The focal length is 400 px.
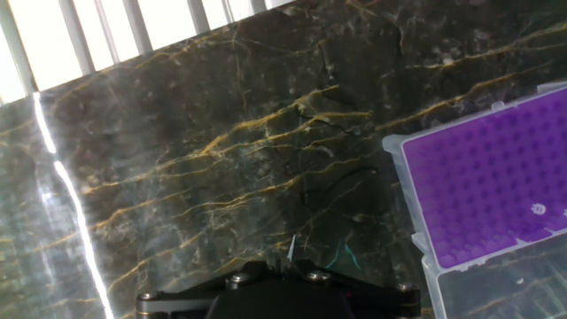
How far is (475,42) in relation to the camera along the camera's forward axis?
0.882 feet

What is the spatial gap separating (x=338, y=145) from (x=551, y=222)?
0.134 meters

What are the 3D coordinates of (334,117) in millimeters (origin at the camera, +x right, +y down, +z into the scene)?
(33, -26, 271)

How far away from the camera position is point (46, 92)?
26.3cm

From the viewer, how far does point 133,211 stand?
10.72 inches

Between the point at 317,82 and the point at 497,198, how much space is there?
130 millimetres

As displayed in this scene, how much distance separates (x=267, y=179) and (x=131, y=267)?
0.111 meters

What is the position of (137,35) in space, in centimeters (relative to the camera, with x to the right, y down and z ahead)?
(-9.7, -7.8, 26.2)

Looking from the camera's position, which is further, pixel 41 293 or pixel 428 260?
pixel 41 293

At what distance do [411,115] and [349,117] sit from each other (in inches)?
1.66

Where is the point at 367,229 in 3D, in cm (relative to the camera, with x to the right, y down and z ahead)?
(5.7, 5.1, 28.0)

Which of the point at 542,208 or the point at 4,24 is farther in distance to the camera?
the point at 4,24

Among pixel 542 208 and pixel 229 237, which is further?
pixel 229 237

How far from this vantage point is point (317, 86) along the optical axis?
0.880 feet

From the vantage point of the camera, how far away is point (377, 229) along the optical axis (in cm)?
28.0

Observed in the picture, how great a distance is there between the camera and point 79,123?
265mm

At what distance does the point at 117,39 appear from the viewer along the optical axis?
26.2 centimetres

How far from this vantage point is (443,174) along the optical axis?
232mm

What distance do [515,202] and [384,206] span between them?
79 mm

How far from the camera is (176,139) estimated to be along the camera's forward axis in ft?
0.881

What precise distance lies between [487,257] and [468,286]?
0.184ft
